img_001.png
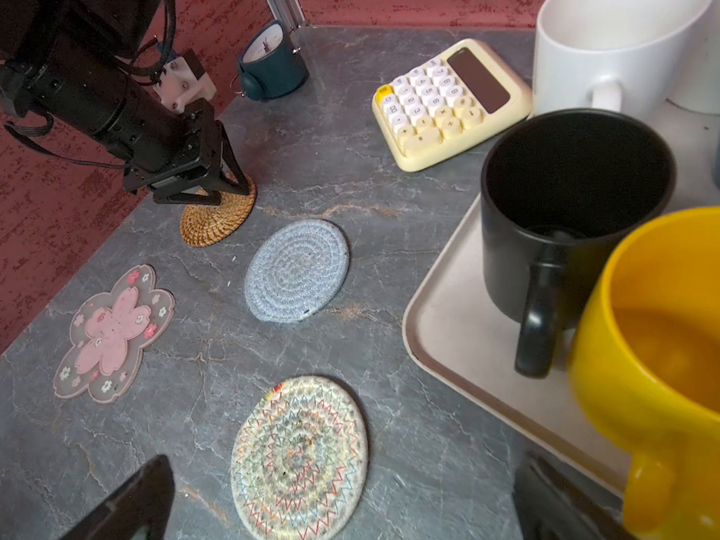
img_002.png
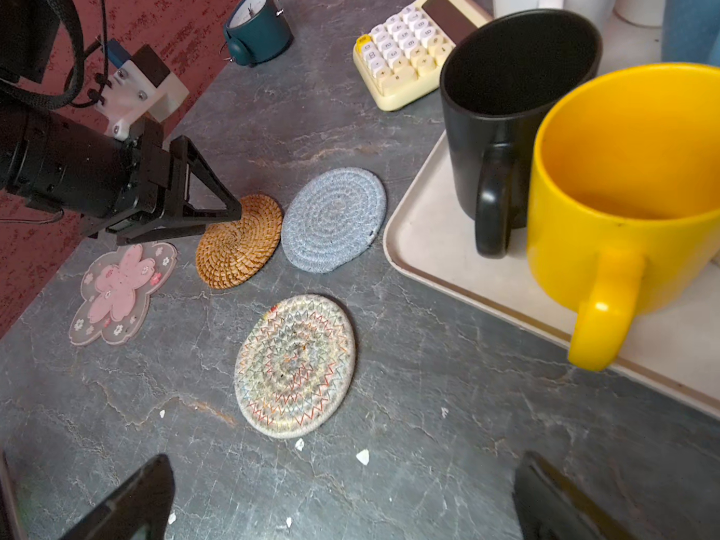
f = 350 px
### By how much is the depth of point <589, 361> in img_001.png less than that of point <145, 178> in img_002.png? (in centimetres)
7.5 cm

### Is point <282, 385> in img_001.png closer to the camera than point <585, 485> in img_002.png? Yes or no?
No

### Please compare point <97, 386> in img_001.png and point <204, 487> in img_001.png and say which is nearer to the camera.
Point <204, 487> in img_001.png

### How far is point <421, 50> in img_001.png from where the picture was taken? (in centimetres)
44.4 cm

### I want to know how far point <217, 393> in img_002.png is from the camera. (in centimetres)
28.8 cm

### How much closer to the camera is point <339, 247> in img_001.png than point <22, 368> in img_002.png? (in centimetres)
7.7 cm

